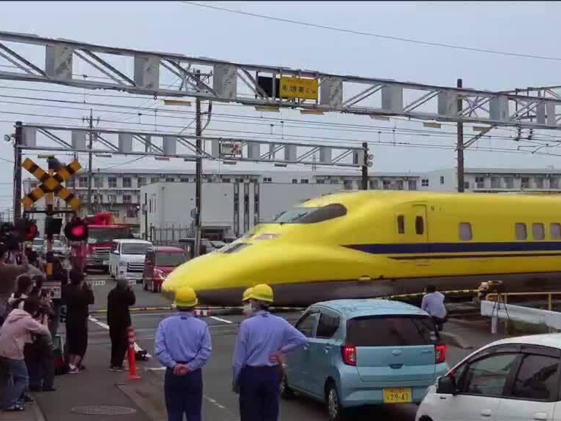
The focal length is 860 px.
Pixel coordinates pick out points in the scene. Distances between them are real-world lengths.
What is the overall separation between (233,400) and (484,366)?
6.14 meters

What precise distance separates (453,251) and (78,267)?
446 inches

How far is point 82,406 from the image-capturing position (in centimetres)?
1221

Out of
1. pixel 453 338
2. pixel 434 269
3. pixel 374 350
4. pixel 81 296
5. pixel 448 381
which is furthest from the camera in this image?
pixel 434 269

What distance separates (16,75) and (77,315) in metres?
7.10

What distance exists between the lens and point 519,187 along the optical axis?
6092 centimetres

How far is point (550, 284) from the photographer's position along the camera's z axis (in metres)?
27.0

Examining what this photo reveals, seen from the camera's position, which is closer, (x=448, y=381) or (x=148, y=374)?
(x=448, y=381)

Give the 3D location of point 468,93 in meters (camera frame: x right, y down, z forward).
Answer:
(5.88, -3.64, 26.91)

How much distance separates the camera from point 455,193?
82.8 ft

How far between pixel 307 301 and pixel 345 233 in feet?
6.92

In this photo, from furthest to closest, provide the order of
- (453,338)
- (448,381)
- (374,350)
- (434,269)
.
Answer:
(434,269) > (453,338) > (374,350) > (448,381)

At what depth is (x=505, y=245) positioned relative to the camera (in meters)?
25.6

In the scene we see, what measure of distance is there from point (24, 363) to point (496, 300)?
1479 cm

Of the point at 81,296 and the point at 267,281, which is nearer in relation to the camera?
the point at 81,296

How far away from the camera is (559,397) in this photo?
6494 mm

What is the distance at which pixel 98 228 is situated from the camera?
5015 centimetres

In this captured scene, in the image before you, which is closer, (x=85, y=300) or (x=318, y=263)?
(x=85, y=300)

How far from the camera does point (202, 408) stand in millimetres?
12372

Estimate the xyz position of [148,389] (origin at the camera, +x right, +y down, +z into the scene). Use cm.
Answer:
(-212, 287, 1374)

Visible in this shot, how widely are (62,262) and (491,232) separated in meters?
12.4

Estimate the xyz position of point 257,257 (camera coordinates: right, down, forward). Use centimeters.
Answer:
(-55, 113, 2052)

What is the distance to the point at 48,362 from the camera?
42.8 feet
